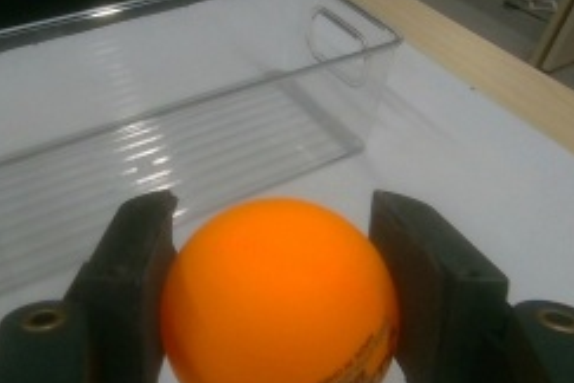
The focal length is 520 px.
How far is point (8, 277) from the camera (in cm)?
24.0
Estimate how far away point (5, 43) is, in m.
0.255
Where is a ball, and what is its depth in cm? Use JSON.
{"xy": [277, 313], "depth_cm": 7.4}
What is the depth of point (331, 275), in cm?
7.7
